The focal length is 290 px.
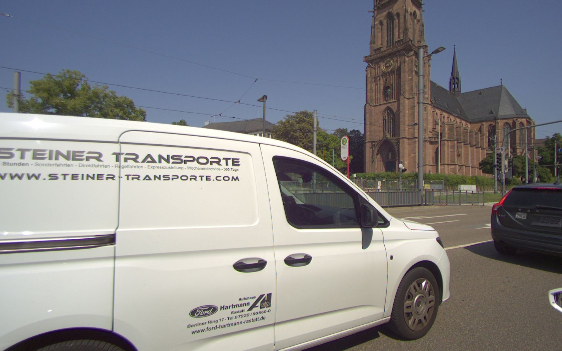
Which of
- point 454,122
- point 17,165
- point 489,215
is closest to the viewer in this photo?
point 17,165

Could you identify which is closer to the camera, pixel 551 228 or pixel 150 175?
pixel 150 175

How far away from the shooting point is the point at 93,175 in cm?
155

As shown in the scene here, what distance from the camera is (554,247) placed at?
4.70m

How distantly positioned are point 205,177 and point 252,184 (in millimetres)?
329

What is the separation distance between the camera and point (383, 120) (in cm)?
7269

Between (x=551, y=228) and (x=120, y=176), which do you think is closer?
(x=120, y=176)

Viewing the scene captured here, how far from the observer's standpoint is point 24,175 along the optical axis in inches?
55.3

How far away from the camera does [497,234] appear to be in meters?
5.51

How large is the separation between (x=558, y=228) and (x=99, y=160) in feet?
21.1

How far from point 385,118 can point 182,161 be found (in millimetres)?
76177

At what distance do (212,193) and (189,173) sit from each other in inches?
7.1

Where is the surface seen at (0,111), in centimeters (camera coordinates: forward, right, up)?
(150, -147, 33)

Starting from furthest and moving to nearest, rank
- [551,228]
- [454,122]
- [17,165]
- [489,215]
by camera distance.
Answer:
[454,122]
[489,215]
[551,228]
[17,165]

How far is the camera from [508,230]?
544 centimetres

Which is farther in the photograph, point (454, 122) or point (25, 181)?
point (454, 122)

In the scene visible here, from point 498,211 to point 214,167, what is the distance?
5.97m

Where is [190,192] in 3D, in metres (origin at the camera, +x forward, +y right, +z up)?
(1.78, -0.57, -0.09)

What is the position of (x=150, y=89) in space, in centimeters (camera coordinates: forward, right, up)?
(170, -78, 50)

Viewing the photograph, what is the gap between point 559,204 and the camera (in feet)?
15.5

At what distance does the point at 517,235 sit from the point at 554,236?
21.2 inches

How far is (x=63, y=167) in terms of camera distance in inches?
58.6

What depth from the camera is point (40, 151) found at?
1.44 meters
